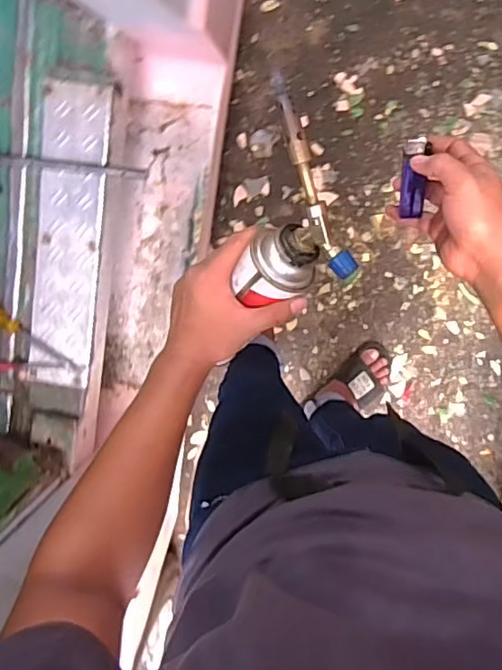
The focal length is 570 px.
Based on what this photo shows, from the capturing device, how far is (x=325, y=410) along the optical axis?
1.248m

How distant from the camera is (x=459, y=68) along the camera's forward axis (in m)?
1.202

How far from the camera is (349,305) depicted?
1.314 metres

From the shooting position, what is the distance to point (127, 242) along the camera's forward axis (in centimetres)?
104.7

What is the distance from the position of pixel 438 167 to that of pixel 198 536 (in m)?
0.400

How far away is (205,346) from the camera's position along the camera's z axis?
1.662 ft

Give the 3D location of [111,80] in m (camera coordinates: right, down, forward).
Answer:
(-0.200, -0.364, 0.796)

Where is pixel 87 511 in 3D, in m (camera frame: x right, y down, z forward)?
(-0.123, 0.132, 0.432)

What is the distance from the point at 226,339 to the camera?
507 mm

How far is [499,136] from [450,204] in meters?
0.910

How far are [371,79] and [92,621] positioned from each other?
1171mm

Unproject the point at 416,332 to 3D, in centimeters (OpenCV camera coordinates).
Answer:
(37.6, -0.7, 130.8)

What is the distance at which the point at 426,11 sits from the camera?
118.7cm

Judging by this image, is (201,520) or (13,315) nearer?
(201,520)

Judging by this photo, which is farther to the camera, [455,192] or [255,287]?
[255,287]

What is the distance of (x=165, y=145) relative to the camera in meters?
1.001

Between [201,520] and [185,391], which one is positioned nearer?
[185,391]

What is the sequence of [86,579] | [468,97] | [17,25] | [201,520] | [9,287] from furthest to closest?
[468,97]
[9,287]
[17,25]
[201,520]
[86,579]

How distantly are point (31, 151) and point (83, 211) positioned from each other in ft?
0.382

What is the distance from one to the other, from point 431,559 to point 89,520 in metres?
0.239

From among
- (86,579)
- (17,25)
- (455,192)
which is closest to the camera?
(86,579)

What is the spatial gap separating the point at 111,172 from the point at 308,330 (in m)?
0.652

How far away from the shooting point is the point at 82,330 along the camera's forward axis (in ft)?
2.898
